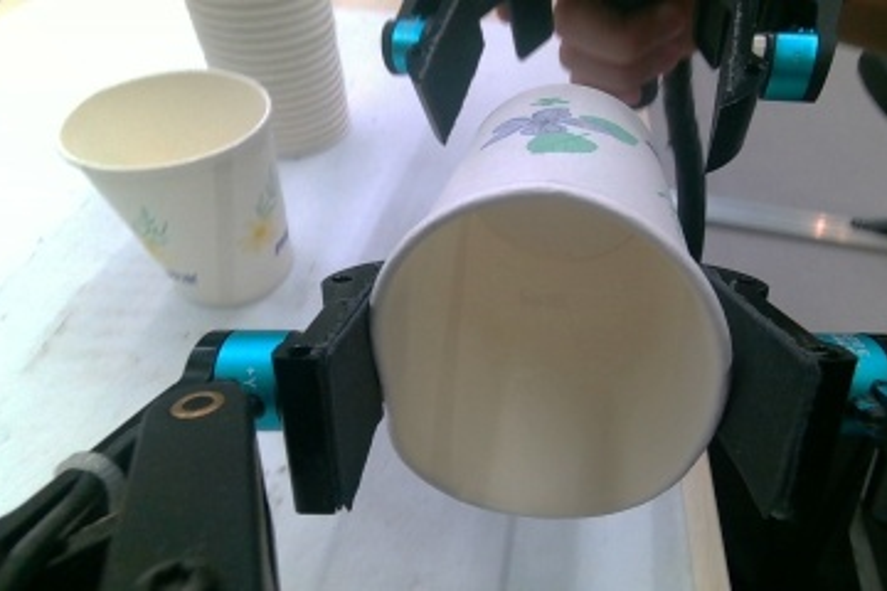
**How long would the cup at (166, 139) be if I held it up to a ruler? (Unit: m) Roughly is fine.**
0.09 meters

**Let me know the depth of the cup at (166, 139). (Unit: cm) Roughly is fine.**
22 centimeters

